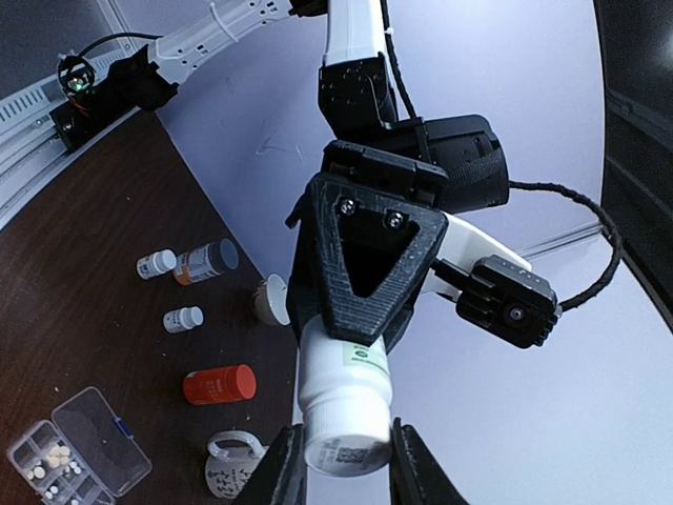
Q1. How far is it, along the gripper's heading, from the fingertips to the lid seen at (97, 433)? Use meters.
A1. 0.122

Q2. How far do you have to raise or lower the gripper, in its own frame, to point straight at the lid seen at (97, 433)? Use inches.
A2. down: 8.5

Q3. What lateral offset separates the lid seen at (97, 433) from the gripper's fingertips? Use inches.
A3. left: 10.6

